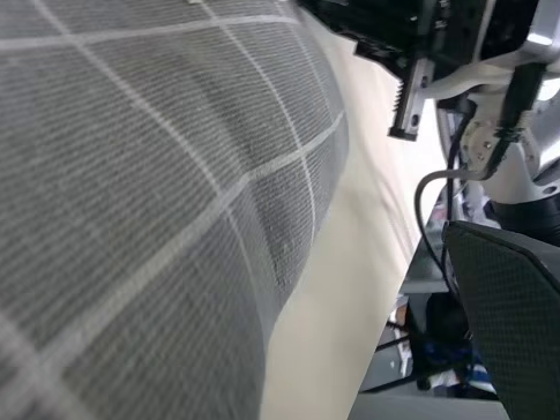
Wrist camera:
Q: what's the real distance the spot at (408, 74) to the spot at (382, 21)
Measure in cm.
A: 3.0 cm
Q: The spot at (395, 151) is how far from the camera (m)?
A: 0.365 m
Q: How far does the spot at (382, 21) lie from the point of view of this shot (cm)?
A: 22.9 cm
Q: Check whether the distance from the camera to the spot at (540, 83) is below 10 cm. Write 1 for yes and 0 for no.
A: 0
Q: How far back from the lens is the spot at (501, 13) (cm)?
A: 20.7 cm
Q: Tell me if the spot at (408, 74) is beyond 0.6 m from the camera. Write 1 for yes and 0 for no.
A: 0
